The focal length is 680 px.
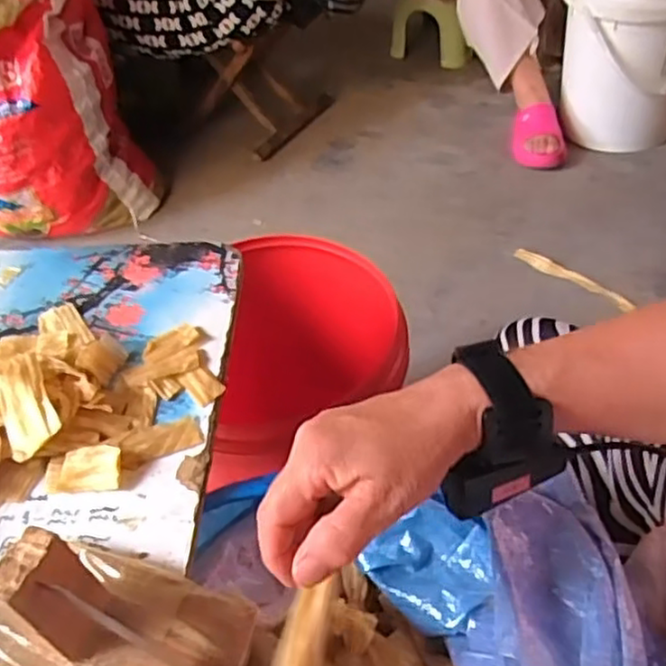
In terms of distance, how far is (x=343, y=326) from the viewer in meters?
0.900

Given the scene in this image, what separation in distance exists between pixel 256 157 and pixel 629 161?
79.7 cm

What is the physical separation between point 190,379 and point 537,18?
1219 mm

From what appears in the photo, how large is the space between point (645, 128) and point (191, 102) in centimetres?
97.9

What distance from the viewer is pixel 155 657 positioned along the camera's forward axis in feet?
1.177

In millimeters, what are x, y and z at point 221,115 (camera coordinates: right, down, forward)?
(-256, -499, 1551)

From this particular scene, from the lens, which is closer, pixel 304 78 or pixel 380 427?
pixel 380 427

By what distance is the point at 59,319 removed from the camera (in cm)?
56.2

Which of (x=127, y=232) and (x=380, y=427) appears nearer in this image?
(x=380, y=427)

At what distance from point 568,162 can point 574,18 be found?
0.903 ft

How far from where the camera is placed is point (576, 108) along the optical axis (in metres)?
1.402

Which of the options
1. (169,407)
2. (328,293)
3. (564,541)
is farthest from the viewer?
(328,293)

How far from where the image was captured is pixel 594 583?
1.314 ft

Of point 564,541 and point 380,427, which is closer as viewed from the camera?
point 380,427

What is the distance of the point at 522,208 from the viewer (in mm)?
1367

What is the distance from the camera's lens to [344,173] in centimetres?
146.4

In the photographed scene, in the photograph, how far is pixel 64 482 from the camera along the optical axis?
0.450 meters

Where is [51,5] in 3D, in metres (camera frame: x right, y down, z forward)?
(-0.476, -0.555, 1.140)

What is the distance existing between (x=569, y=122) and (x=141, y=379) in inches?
49.35

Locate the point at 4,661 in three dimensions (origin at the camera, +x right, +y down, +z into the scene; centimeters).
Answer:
(-17.1, 17.0, 35.7)

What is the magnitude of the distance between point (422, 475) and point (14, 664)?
23.4cm

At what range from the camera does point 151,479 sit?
0.455 meters

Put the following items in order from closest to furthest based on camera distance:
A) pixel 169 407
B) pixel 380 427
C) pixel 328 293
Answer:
pixel 380 427 < pixel 169 407 < pixel 328 293
